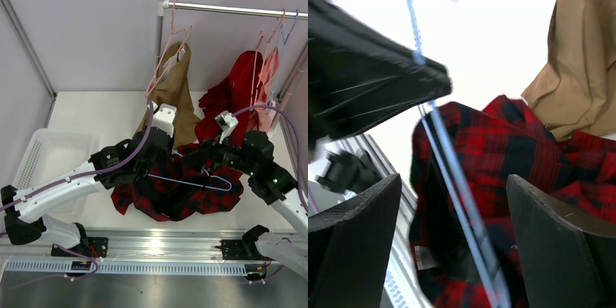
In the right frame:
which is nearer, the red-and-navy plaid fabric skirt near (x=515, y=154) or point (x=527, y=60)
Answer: The red-and-navy plaid fabric skirt near (x=515, y=154).
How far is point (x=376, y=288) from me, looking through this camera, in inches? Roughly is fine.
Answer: 4 inches.
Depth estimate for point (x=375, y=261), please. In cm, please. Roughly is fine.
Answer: 10 centimeters.
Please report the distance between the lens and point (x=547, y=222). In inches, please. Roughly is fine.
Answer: 3 inches.
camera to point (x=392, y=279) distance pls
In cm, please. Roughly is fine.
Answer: 48 centimeters.
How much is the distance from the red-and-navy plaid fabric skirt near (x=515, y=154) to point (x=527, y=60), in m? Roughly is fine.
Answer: 0.30 meters.
